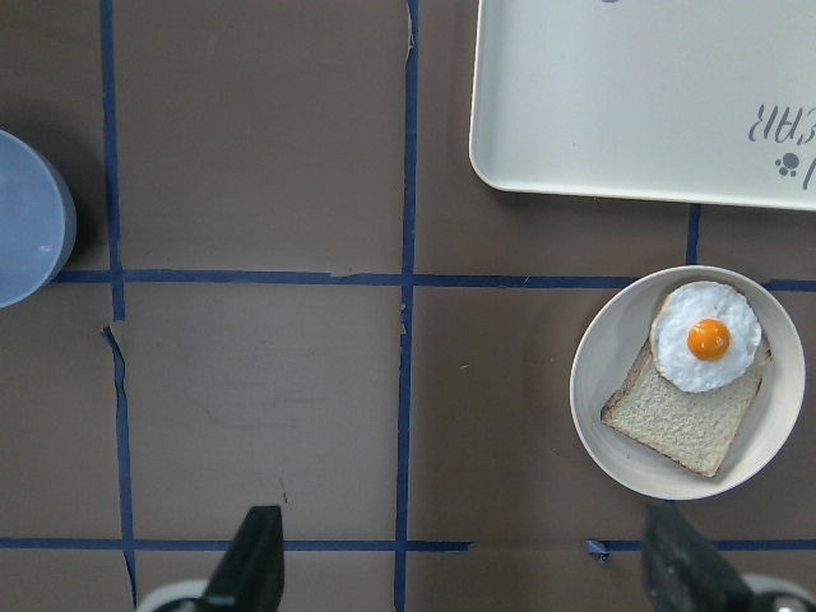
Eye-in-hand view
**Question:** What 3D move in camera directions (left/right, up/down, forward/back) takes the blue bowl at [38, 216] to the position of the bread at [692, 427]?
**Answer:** right: 53.6 centimeters, down: 17.5 centimeters and forward: 2.6 centimeters

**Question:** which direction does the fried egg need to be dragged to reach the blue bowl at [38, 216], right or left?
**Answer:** left

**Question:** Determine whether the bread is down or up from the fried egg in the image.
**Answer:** down

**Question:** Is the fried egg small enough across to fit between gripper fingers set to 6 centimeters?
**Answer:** no

